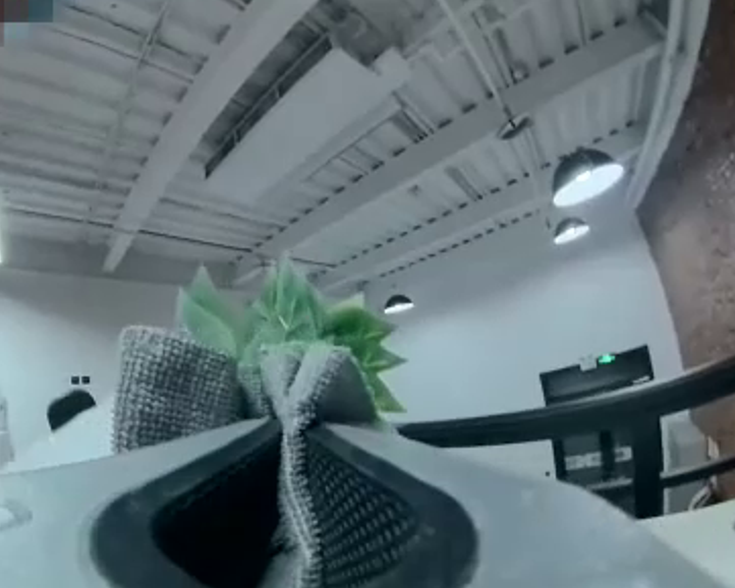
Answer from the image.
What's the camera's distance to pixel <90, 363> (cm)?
It's 259.3 cm away.
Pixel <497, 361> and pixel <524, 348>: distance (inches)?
Around 19.4 in, point to point.
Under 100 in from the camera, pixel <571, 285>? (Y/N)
N
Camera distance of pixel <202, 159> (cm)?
213.4 cm, roughly.
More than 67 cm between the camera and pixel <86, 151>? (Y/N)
Y
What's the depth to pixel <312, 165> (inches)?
About 85.7 in.
